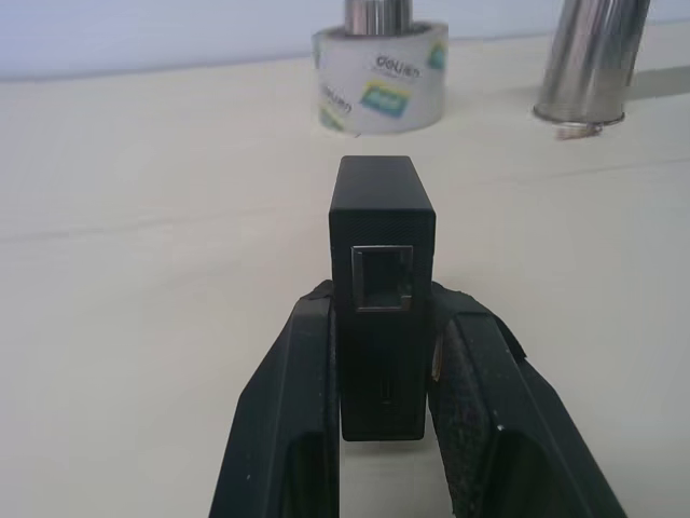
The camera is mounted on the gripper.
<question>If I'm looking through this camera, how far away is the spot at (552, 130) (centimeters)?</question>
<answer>30.0</answer>
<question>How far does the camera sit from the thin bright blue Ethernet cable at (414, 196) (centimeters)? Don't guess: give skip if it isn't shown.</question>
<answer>skip</answer>
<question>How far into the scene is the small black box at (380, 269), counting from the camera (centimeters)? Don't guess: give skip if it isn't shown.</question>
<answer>8.1</answer>
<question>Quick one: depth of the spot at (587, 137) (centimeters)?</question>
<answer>28.6</answer>
